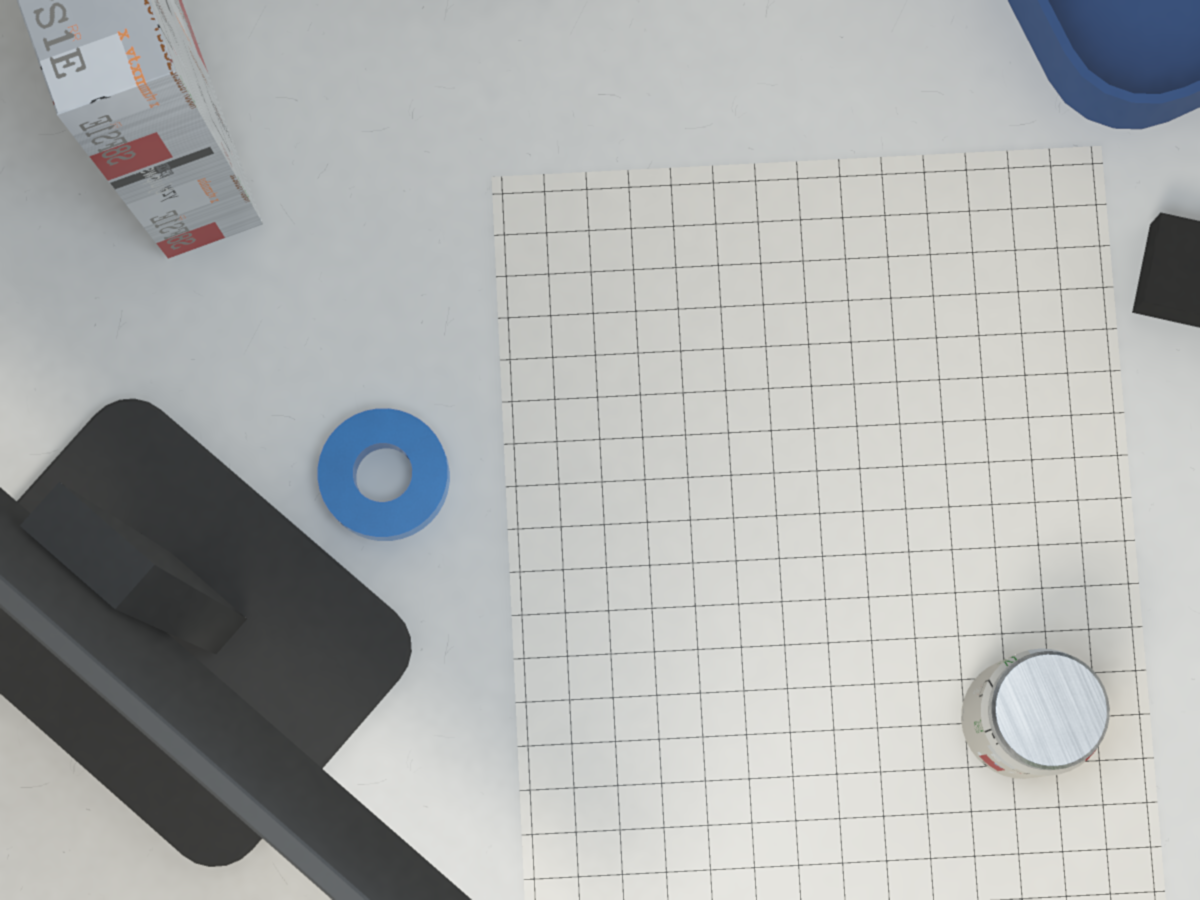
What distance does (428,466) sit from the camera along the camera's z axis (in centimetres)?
131.2

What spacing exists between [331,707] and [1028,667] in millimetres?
367

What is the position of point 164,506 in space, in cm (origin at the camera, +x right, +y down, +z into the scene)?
(-23.5, 3.0, 131.9)

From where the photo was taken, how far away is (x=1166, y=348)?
52.75 inches

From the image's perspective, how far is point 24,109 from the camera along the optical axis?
1.363 meters

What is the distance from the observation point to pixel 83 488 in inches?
51.98

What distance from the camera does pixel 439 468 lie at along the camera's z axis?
4.304 feet

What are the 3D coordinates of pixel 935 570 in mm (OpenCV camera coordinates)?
(181, 65, 1320)

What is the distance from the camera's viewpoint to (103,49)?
1.082 metres

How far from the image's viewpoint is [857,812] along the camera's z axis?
4.267ft

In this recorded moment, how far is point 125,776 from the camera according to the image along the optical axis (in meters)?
1.296

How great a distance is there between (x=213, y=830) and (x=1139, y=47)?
2.176 ft

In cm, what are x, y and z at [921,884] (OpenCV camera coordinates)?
(17.0, 23.0, 129.5)

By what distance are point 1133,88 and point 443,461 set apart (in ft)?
1.428

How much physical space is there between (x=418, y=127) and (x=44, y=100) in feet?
0.687

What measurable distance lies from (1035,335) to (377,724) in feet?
1.363

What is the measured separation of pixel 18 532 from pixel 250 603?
11.42 inches

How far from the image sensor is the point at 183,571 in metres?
1.217
